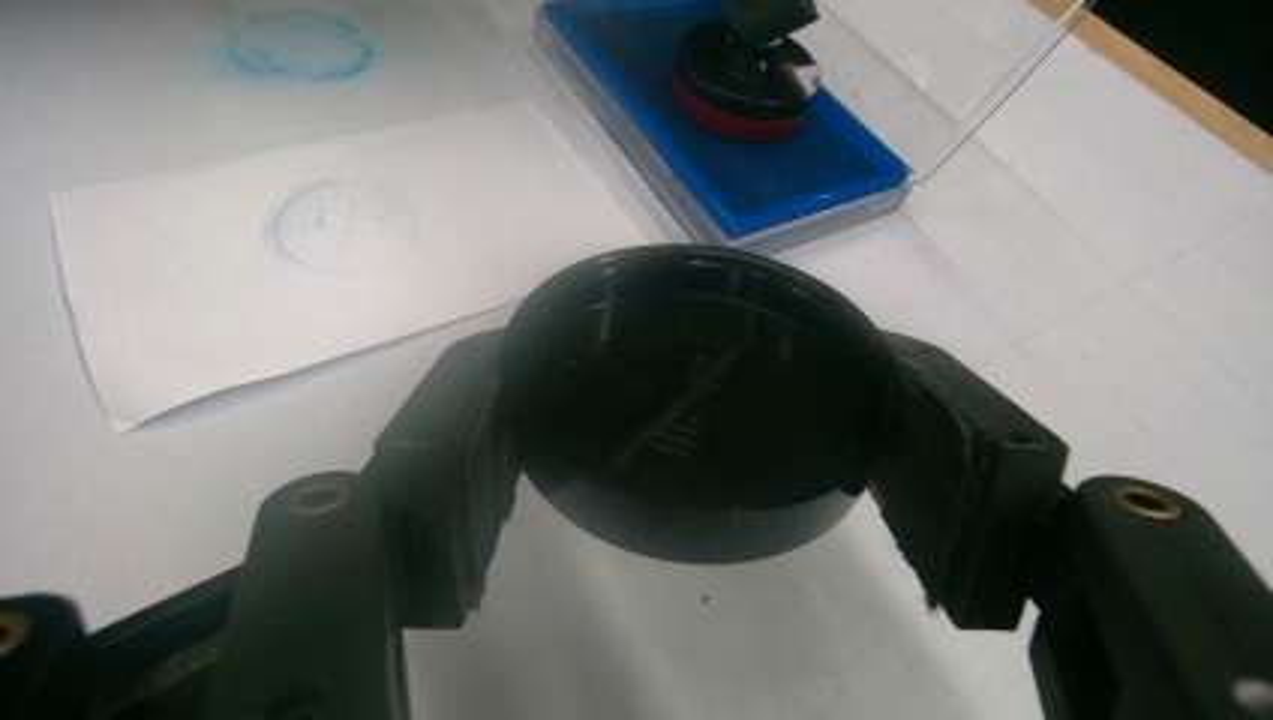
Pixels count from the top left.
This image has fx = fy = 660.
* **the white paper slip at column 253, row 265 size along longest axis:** 14.8 cm
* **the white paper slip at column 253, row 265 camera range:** 18.0 cm
